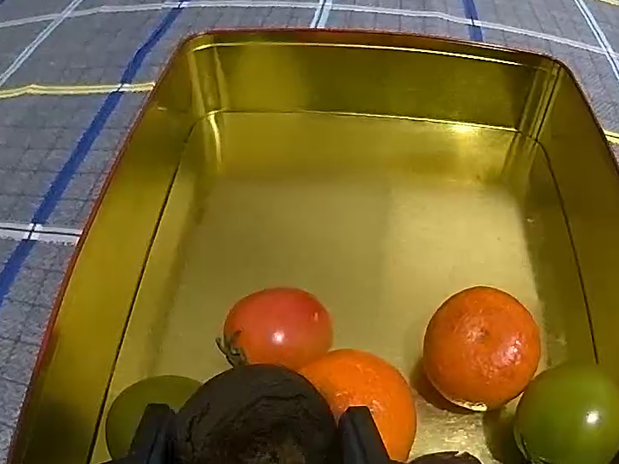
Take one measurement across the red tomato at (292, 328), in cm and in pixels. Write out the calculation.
Actual size ≈ 3.4 cm
Endpoints: (224, 323), (332, 331)
Size in the image = √((332 - 224)² + (331 - 323)²) = 108 px
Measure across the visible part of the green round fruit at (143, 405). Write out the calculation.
Actual size ≈ 2.8 cm
Endpoints: (105, 438), (179, 375)
Size in the image = √((179 - 105)² + (438 - 375)²) = 97 px
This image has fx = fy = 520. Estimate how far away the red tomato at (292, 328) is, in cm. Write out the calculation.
Distance from the camera = focal length · actual size / size in the image = 520 · 3.4 / 108 = 16.4 cm
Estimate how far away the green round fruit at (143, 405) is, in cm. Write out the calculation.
Distance from the camera = focal length · actual size / size in the image = 520 · 2.8 / 97 = 15.0 cm
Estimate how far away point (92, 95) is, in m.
0.283
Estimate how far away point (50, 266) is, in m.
0.213
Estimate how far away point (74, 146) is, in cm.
25.8
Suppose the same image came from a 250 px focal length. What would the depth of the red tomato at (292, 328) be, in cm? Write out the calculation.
Distance from the camera = focal length · actual size / size in the image = 250 · 3.4 / 108 = 7.9 cm
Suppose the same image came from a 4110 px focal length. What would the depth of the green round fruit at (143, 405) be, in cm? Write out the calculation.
Distance from the camera = focal length · actual size / size in the image = 4110 · 2.8 / 97 = 118.6 cm
